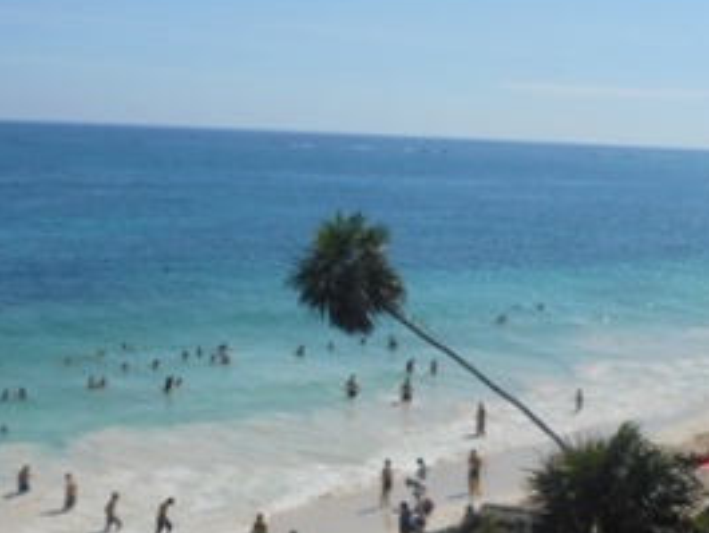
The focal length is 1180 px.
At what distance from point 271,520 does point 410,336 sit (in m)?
28.5

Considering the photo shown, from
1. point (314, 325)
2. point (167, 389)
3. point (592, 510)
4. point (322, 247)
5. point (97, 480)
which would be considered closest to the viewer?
point (592, 510)

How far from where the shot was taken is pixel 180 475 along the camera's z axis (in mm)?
36301

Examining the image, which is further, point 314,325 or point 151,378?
point 314,325

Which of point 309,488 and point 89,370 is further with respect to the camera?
point 89,370

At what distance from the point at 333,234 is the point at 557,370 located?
27775mm

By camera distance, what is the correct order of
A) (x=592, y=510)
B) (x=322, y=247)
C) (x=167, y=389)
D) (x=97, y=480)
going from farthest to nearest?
(x=167, y=389)
(x=97, y=480)
(x=322, y=247)
(x=592, y=510)

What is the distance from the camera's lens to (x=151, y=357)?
52482 millimetres

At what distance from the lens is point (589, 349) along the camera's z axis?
197 ft

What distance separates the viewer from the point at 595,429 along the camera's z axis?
43564 mm

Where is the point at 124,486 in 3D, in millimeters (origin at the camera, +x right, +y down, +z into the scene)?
(-6897, 6580, 34896)

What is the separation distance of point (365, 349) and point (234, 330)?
740 centimetres

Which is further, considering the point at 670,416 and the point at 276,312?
the point at 276,312

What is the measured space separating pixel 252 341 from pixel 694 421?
2185 cm

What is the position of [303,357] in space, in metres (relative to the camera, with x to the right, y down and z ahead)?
(-2.36, 4.21, 54.22)

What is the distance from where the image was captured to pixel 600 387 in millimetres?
51494

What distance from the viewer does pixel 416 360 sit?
55424mm

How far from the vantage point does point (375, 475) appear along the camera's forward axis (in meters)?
37.7

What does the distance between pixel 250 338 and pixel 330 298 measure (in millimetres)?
29555

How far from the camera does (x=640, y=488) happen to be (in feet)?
52.5

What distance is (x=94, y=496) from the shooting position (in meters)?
33.8

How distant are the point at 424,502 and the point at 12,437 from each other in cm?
1528

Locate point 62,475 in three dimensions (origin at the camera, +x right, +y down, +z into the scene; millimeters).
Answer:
(-8914, 6385, 35505)
